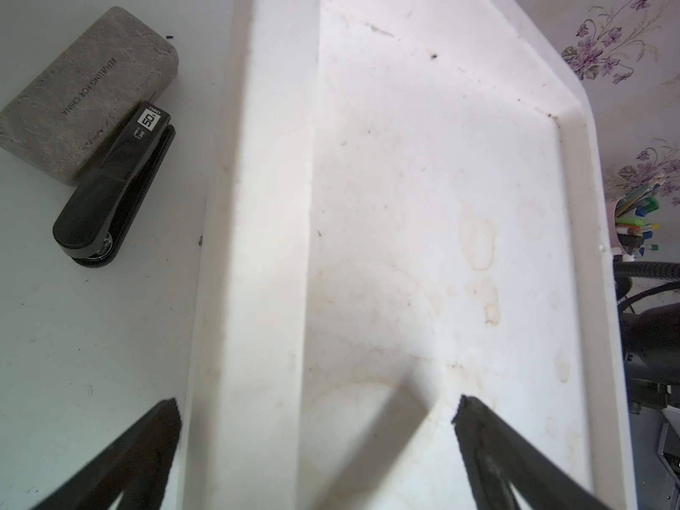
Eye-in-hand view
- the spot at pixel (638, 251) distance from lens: 49.9cm
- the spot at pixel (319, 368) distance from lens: 9.2cm
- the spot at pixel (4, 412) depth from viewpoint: 21.3cm
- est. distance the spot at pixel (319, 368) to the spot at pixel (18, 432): 30.1cm
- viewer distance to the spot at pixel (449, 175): 12.7cm
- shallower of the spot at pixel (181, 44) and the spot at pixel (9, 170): The spot at pixel (9, 170)
